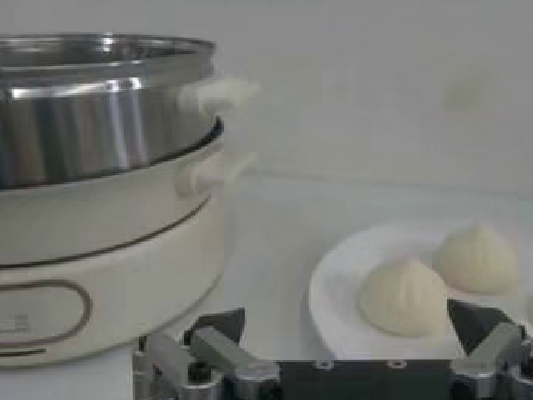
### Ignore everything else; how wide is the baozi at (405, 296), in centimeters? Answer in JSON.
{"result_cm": 8}

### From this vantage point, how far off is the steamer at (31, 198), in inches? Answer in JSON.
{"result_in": 13}

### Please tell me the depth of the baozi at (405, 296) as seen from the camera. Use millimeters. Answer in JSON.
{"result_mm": 426}

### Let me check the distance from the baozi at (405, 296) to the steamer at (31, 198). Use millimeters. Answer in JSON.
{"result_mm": 289}

